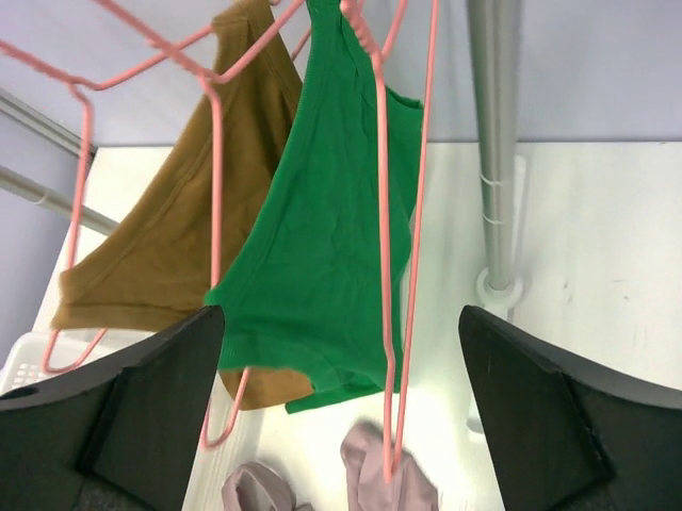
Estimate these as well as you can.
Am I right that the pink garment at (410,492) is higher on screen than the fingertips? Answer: No.
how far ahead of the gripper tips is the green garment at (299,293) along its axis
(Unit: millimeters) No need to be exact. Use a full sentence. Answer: Measured along the approach axis, the fingertips are short of the green garment at (299,293) by 103 millimeters.
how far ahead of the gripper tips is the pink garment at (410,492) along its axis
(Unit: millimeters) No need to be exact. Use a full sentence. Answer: Measured along the approach axis, the fingertips are short of the pink garment at (410,492) by 23 millimeters.
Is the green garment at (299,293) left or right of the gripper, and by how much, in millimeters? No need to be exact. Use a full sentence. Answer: The lateral shift required before the jaws line up with the green garment at (299,293) is 32 millimeters to the left.
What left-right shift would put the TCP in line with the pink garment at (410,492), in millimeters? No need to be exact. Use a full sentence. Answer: Measured sideways from the fingers, the position of the pink garment at (410,492) is 78 millimeters to the right.
